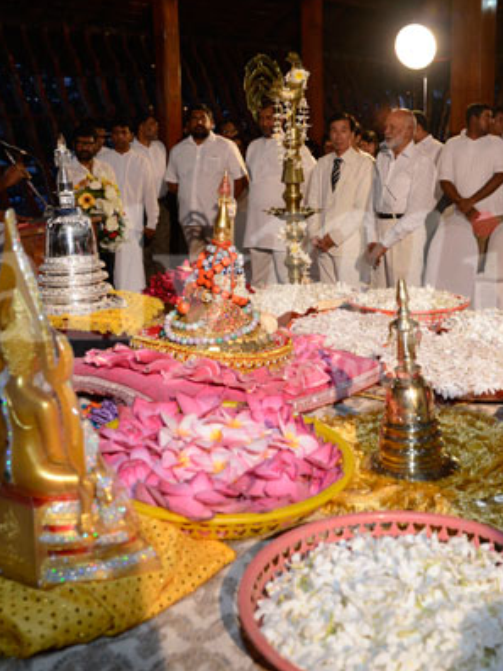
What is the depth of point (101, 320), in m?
2.404
